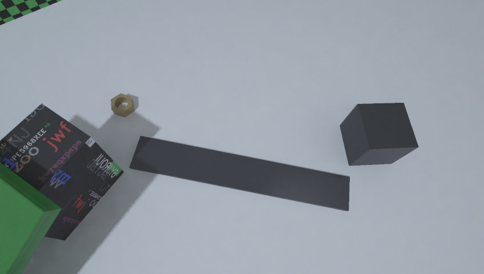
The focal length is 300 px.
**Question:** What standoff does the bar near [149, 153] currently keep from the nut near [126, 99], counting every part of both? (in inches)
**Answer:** 1.1 in

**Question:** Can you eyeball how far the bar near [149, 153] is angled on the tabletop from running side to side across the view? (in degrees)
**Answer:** 10°

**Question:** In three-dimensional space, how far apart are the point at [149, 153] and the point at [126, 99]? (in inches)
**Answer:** 2.4 in

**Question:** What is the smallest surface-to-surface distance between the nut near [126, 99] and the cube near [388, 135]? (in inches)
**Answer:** 8.3 in

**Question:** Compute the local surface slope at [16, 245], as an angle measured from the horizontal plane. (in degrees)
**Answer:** 23°

